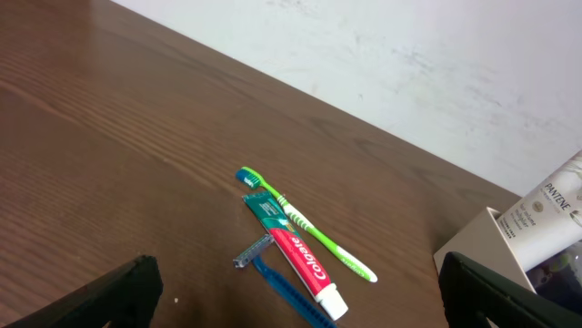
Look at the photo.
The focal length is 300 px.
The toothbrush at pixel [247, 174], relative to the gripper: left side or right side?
left
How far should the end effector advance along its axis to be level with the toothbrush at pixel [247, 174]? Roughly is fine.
22cm
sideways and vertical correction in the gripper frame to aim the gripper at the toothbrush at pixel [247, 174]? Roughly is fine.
5cm to the left; 8cm down
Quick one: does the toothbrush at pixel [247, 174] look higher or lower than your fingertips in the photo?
higher
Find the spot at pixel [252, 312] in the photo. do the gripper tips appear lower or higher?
higher
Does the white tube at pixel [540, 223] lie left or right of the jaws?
right
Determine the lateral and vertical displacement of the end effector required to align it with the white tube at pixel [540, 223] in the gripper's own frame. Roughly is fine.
22cm to the right; 9cm down
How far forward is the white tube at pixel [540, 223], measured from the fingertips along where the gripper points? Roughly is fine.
14cm
